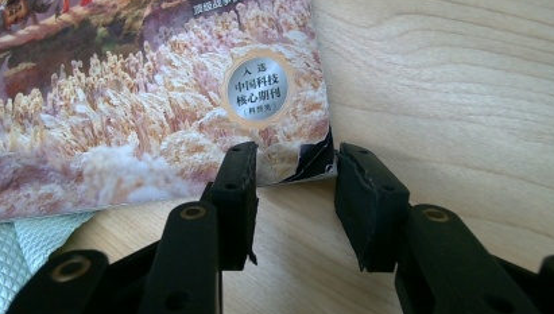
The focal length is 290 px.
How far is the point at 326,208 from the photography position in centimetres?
11.3

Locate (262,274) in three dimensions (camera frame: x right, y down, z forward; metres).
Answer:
(-0.006, 0.047, 0.117)

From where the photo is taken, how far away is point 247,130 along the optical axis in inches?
4.41

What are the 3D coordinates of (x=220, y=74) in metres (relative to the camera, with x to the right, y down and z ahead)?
(-0.023, -0.034, 0.119)

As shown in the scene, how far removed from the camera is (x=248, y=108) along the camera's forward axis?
11.7 cm

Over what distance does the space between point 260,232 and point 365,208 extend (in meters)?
0.054

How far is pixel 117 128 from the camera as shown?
0.123 m

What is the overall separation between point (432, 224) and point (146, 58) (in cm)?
12.1

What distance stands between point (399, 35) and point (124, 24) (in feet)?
0.375

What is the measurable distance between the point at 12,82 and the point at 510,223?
0.691 feet

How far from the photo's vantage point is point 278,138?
10.9cm

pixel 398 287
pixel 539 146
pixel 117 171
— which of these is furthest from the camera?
pixel 117 171

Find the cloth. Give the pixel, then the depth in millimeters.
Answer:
(22, 255), 131 millimeters

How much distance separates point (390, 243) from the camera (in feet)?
0.245

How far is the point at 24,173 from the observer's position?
125 millimetres

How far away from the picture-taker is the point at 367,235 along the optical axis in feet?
0.249

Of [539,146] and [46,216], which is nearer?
[539,146]

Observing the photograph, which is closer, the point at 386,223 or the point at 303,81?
the point at 386,223

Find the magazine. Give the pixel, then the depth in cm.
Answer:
(155, 97), 12.2 cm
